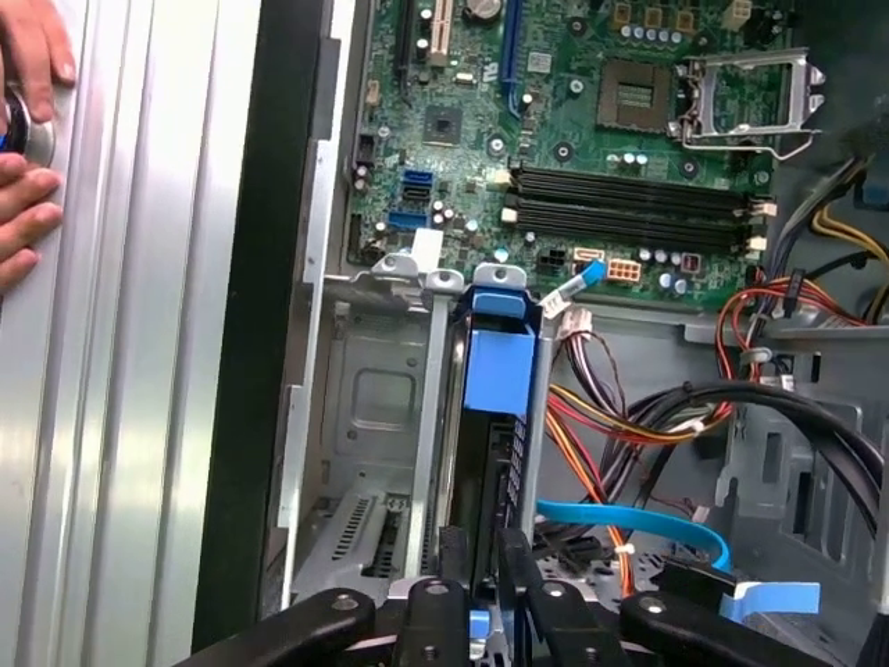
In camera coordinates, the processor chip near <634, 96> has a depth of 32.3 cm.
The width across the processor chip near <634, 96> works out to 4.2 cm.
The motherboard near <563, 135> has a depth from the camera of 32.3 cm.
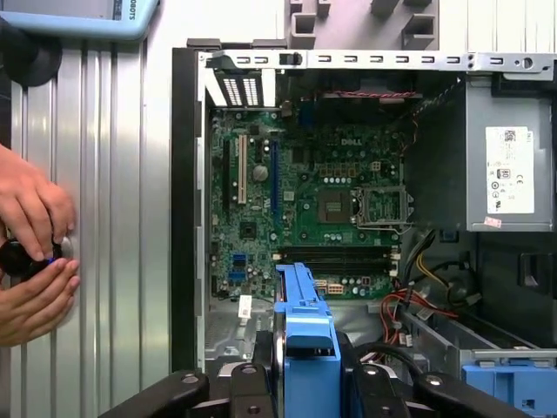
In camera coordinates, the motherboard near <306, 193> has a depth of 44.8 cm.
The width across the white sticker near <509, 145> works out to 4.1 cm.
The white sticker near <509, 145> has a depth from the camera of 30.4 cm.
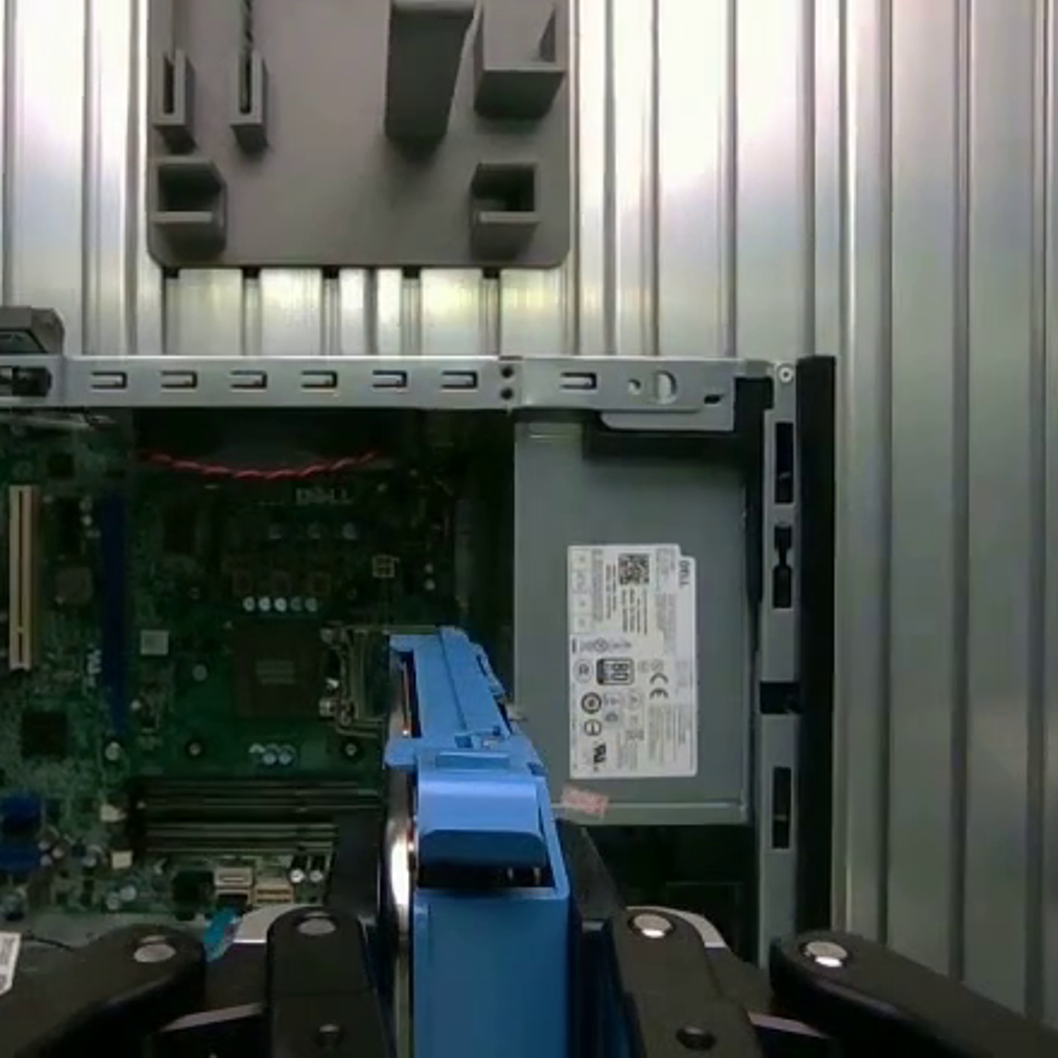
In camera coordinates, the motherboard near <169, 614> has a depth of 45.3 cm.
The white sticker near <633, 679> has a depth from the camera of 31.4 cm.
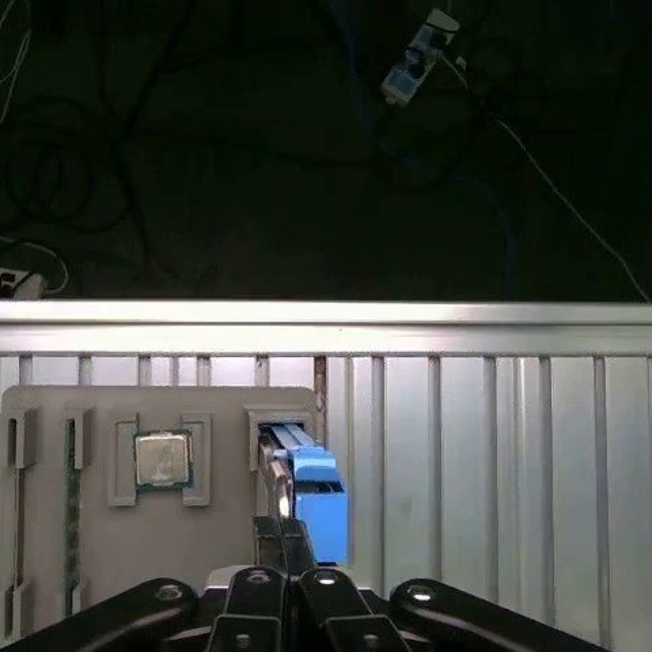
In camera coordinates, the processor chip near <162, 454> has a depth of 33.8 cm.
